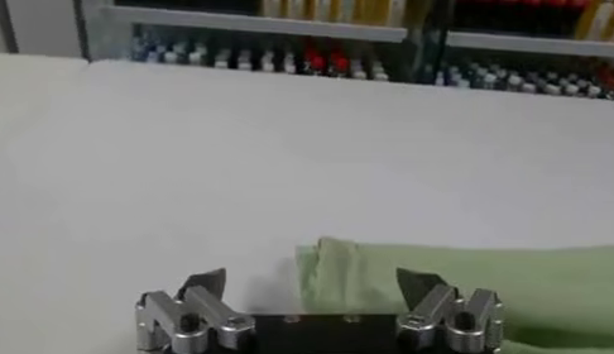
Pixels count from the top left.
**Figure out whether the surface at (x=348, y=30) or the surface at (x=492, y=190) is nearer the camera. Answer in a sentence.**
In the comparison between the surface at (x=492, y=190) and the surface at (x=348, y=30), the closer to the camera is the surface at (x=492, y=190).

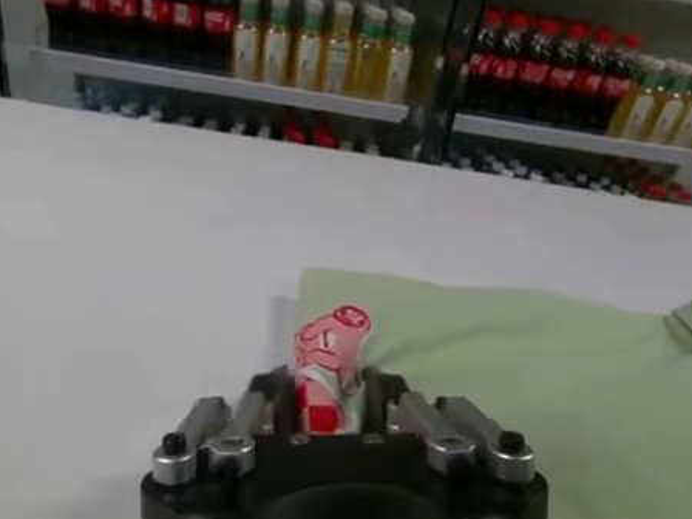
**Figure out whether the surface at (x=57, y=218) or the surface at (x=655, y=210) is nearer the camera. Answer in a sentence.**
In the comparison between the surface at (x=655, y=210) and the surface at (x=57, y=218), the closer to the camera is the surface at (x=57, y=218).

